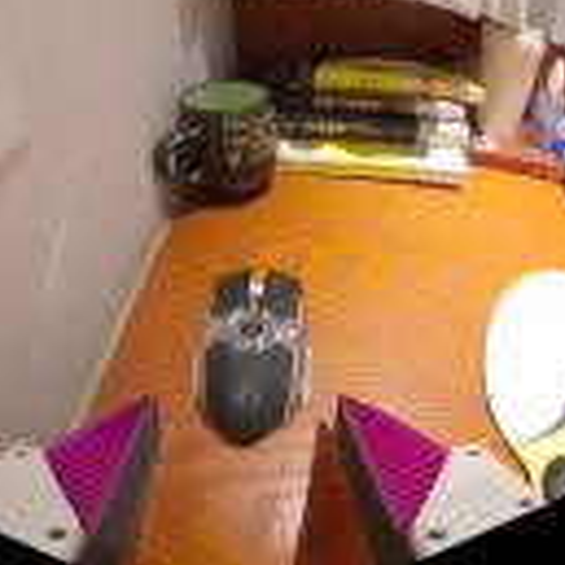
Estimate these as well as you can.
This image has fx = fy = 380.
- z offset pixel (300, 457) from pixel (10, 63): 9.2 cm
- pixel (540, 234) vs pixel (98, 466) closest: Pixel (98, 466)
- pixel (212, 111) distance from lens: 28.8 cm
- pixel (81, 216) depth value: 20.5 cm
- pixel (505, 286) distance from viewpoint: 29.3 cm
